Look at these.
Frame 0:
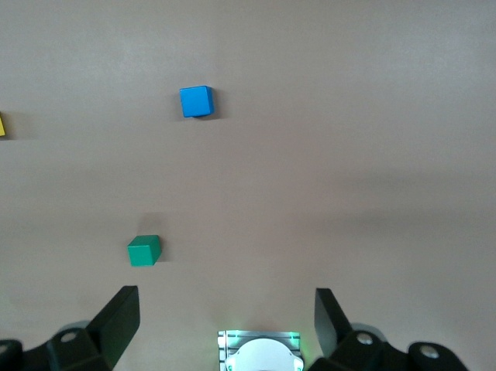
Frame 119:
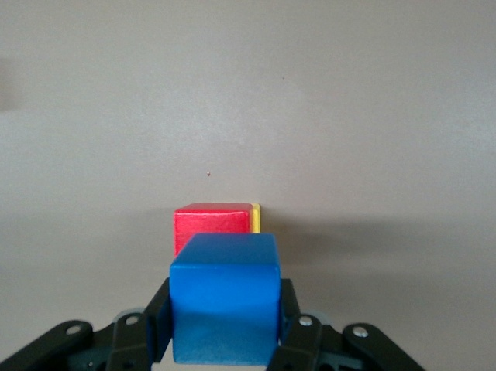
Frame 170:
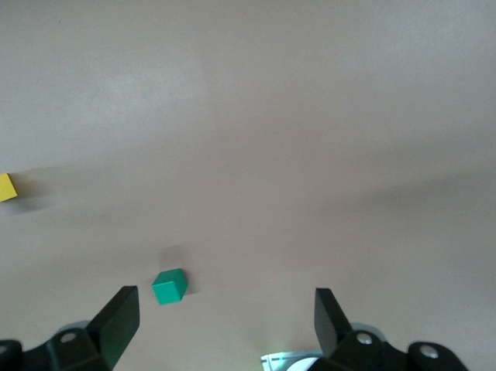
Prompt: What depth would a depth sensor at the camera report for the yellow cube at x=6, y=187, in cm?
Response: 59.6

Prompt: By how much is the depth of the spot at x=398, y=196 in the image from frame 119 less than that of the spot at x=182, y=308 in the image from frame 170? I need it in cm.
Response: 37.8

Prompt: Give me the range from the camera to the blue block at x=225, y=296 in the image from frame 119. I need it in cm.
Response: 13.8

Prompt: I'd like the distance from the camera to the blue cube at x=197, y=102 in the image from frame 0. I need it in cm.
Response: 52.7

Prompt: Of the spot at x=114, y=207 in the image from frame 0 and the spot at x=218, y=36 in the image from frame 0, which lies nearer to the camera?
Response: spot at x=218, y=36 in the image from frame 0

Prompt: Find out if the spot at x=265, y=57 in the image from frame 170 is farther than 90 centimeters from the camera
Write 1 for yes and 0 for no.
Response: 0

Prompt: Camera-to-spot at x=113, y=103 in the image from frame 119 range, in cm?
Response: 29.4

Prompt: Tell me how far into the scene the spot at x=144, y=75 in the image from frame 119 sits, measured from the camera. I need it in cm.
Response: 29.1

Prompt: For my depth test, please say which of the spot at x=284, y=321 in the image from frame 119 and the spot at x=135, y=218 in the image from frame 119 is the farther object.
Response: spot at x=135, y=218 in the image from frame 119

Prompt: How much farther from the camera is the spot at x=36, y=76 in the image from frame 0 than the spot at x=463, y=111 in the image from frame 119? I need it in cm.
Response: 30.0

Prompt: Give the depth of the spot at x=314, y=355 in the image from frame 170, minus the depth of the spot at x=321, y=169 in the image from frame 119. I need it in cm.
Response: 37.4

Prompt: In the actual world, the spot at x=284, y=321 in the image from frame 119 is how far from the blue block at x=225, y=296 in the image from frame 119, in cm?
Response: 3.1

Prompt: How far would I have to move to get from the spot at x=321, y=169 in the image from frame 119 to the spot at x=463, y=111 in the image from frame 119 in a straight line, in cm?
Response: 13.9

